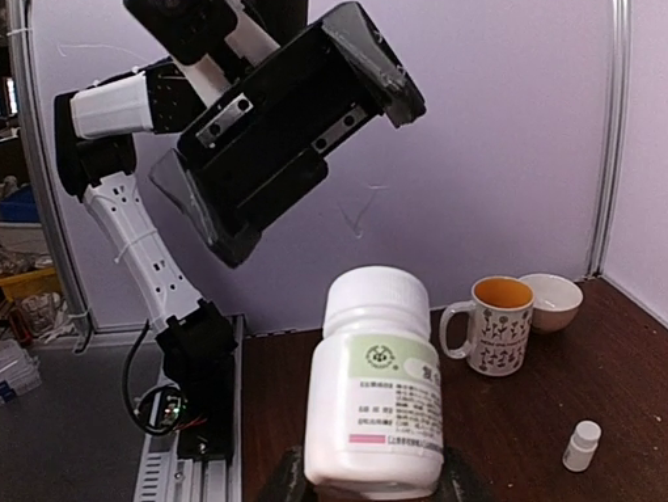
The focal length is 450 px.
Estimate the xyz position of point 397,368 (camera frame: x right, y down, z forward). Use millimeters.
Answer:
(12, 23, 85)

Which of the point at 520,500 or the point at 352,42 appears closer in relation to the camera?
the point at 352,42

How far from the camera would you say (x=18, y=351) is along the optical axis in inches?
22.68

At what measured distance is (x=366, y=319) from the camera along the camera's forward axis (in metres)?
0.094

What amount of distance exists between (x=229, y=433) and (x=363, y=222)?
39.4 cm

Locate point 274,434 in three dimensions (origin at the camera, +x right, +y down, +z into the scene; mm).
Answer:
(-77, 230, 524)

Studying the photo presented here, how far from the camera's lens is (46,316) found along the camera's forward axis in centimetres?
73.6

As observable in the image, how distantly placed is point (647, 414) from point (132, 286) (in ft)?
2.669

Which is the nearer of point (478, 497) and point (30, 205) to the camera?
point (478, 497)

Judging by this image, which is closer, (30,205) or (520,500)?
(520,500)

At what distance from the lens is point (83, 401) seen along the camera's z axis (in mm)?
566

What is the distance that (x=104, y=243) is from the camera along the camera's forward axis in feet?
2.216

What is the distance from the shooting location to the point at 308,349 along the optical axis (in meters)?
0.681

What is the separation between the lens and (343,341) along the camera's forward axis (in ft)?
0.300

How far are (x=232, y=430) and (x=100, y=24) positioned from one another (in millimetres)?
594

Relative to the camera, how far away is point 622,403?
1.608 feet

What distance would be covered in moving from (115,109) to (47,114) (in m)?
0.301

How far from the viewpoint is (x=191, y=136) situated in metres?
0.217

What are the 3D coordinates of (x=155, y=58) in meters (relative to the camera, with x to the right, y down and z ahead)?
(-0.265, -0.275, 0.571)

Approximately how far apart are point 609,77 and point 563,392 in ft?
1.941

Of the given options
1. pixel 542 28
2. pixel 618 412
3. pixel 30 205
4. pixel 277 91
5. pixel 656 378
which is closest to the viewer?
pixel 277 91

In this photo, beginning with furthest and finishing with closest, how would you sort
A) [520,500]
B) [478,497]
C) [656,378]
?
[656,378] → [520,500] → [478,497]

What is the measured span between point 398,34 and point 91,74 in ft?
1.547
